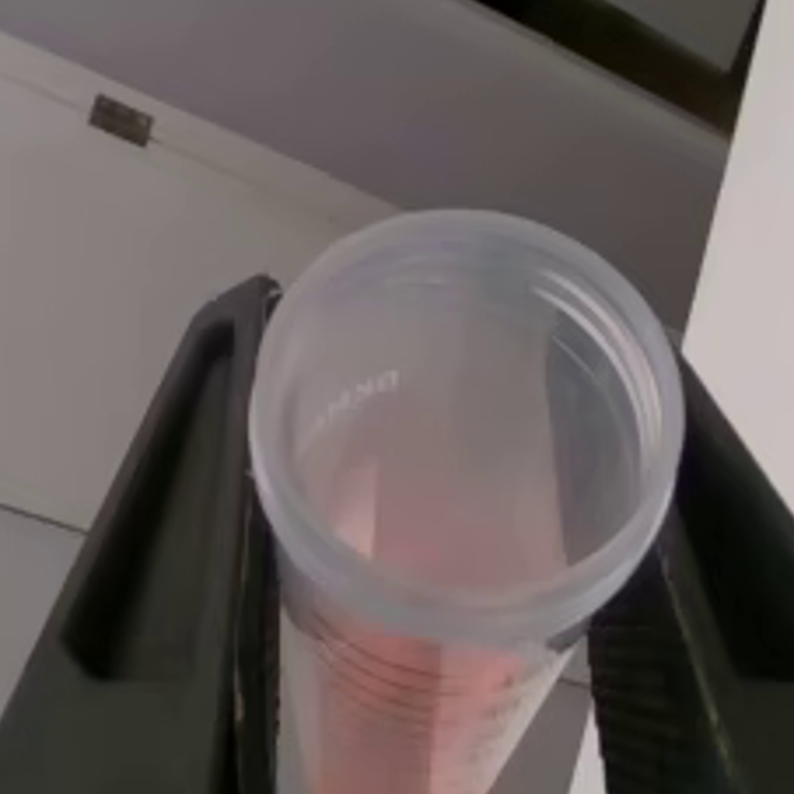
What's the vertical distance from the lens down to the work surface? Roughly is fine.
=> about 0.25 m
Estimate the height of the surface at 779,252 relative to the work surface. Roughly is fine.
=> about 0.00 m
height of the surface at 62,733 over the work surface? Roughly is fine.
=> about 0.24 m
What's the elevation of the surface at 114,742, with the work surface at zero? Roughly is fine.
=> about 0.23 m
